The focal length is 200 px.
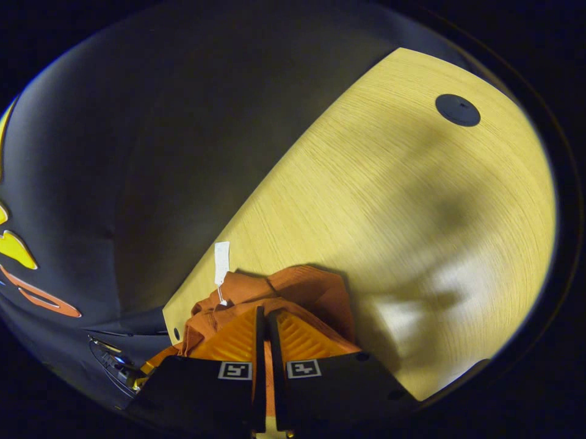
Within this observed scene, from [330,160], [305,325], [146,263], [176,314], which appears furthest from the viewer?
[176,314]

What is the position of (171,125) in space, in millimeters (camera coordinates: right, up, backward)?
(-104, 98, -131)

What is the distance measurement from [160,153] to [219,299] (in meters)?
0.29

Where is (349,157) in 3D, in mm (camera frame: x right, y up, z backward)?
(70, 84, -219)

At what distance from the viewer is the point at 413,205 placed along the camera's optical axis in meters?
0.16

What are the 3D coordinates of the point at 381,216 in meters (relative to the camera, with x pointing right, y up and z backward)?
(0.090, 0.004, -0.185)

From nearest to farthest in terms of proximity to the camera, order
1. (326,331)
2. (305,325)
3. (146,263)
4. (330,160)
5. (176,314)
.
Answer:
1. (305,325)
2. (326,331)
3. (330,160)
4. (146,263)
5. (176,314)

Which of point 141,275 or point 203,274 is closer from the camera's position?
point 141,275

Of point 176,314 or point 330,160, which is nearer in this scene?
point 330,160

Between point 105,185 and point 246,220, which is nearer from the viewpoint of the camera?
point 105,185

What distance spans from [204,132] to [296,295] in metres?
0.22

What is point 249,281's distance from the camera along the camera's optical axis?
10.24 inches

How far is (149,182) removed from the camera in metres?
0.17

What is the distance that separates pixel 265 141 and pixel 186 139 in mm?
100

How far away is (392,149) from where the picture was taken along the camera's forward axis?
7.27 inches

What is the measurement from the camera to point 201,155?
0.18 m

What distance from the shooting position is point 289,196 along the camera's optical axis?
10.66 inches

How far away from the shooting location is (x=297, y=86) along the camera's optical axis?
0.564ft

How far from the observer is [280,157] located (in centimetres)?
27.6

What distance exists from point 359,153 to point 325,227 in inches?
4.24

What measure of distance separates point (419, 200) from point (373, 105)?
15.4 centimetres

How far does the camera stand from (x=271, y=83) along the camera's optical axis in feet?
0.50
